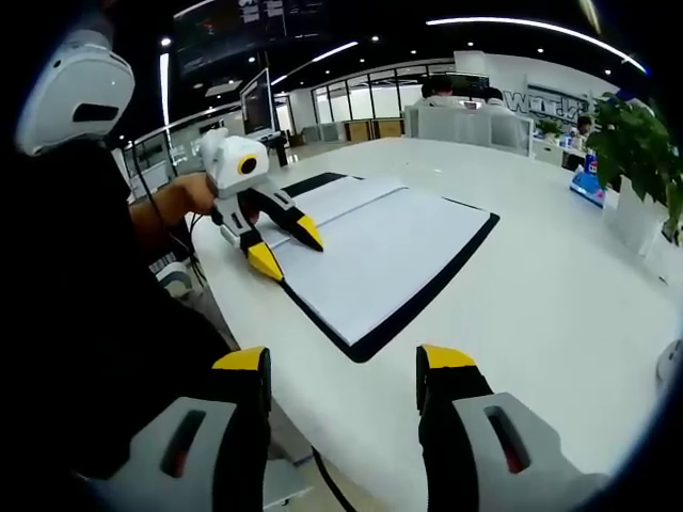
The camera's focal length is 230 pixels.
Tell me if the spot at pixel x=177, y=125 is nearer to the camera than 110 in. Return a boolean.
false
How far is the spot at pixel x=369, y=288 from me, looking through this camera in inches? A rough figure will do.
about 9 in
Give an estimate of the distance between the spot at pixel x=362, y=432 and the spot at pixel x=159, y=198. (in inches) A rough figure will do.
about 15 in
How far into the scene is the spot at pixel x=362, y=432, counting from the camera in inches? A rough figure will do.
about 4 in
What is the Euclidean distance between the spot at pixel x=177, y=125 and the spot at pixel x=284, y=95 in inches? A rough figure will do.
about 121 in
Tell me the distance between the camera and the spot at pixel x=411, y=368. (in inches) A rough figure will do.
about 6 in
Checking: how far is the spot at pixel x=284, y=95 from my camera right now in inches? A rough figure will do.
about 195 in
Need depth of the spot at pixel x=508, y=234 from the camera. (in inches) A rough figure will do.
about 10 in
